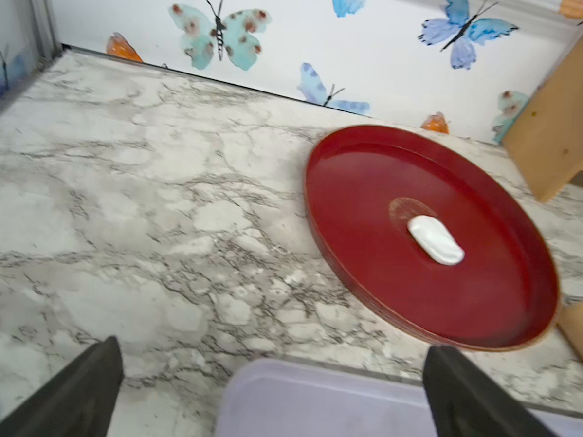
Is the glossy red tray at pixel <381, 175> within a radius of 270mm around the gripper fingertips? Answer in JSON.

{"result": false}

